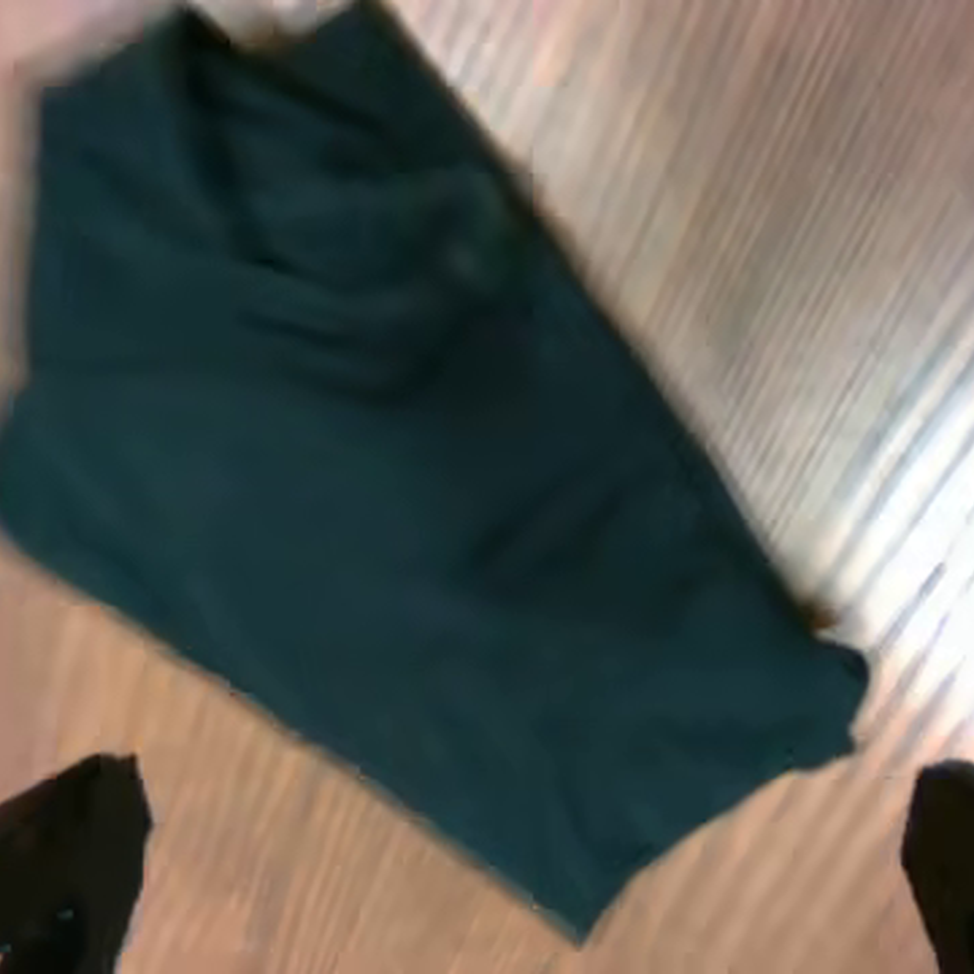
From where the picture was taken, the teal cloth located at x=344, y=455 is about 20.9 centimeters away.
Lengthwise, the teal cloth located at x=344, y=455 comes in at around 24.4 centimeters.
